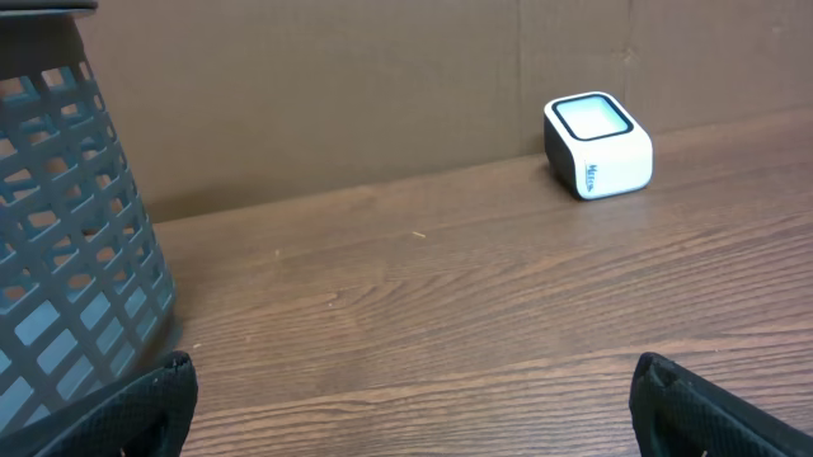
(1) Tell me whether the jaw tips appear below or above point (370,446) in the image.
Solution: Above.
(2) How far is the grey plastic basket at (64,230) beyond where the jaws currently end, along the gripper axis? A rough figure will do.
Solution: ~6 in.
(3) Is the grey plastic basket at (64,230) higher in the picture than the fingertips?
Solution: Yes.
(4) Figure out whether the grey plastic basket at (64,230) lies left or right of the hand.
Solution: Left.
